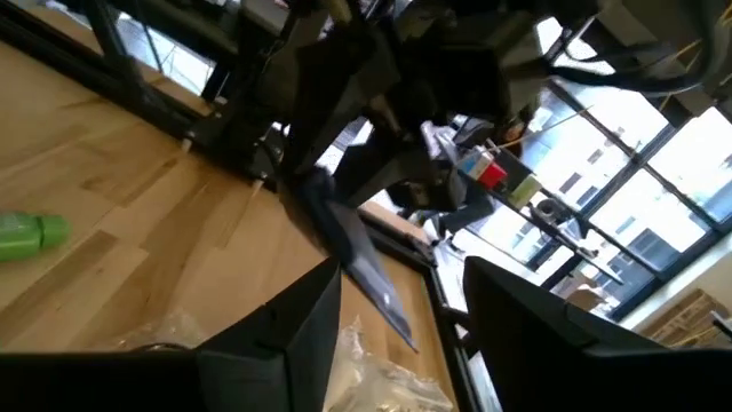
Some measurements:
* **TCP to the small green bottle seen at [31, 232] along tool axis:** 13.7 cm.
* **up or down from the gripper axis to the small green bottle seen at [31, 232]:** Down.
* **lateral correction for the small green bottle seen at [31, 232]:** Left.
